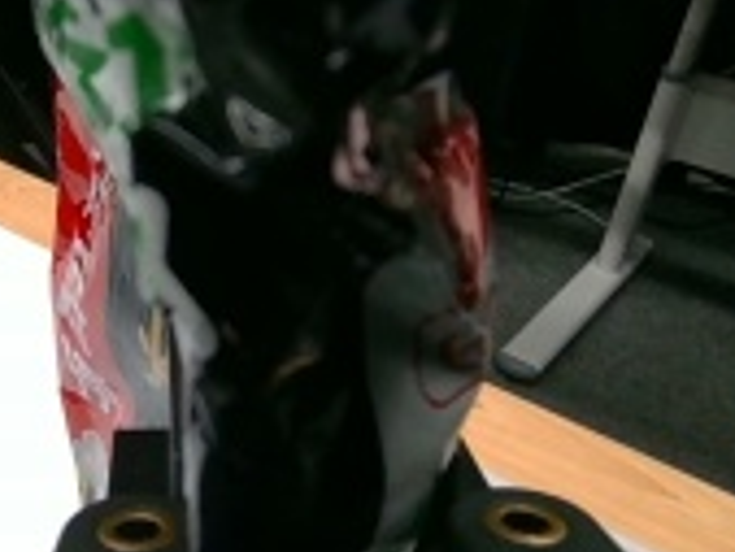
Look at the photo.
camera proximity the spot at <615, 193> vs the spot at <28, 354>: The spot at <28, 354>
more distant of the spot at <541, 367> / the spot at <50, 515>: The spot at <541, 367>
measured depth of the spot at <732, 180>: 6.8 ft
